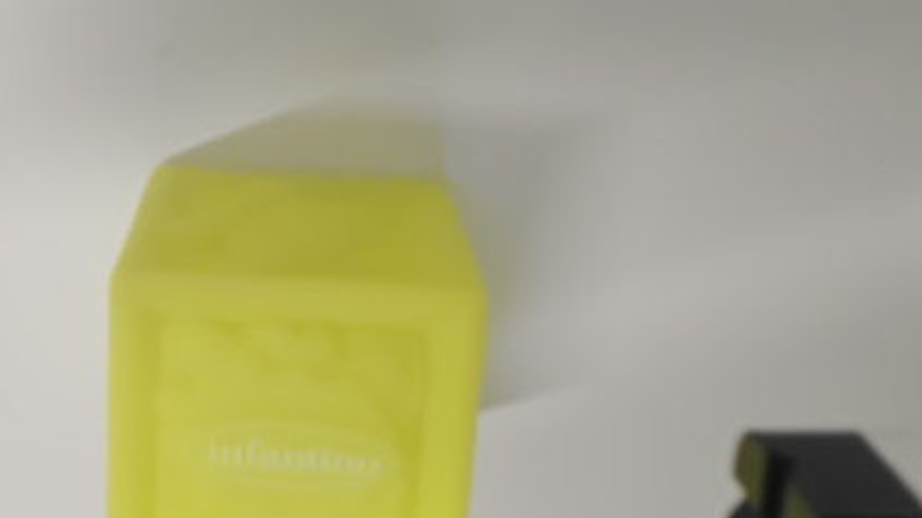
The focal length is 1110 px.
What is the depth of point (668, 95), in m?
0.203
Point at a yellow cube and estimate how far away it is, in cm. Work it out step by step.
Position in the image: (299, 314)
Endpoints: (112, 383), (478, 403)
Size in the image = √((478 - 112)² + (403 - 383)²) = 367 px
True size ≈ 5.4 cm
Distance from the camera = focal length · true size / size in the image = 1110 · 5.4 / 367 = 16.3 cm
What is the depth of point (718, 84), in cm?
20.3
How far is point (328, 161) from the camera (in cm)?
20.7
